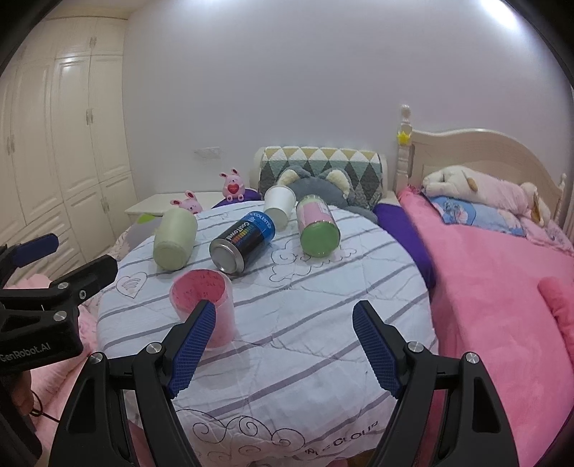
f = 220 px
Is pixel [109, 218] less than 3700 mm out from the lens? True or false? true
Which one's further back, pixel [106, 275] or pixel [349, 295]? Pixel [349, 295], I'd say.
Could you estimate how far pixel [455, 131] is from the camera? 858 mm from the camera.
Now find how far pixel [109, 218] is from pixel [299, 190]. Close to 1718 mm.
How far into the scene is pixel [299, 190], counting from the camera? Close to 994 mm.
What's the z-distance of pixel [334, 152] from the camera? 1112 mm or so.
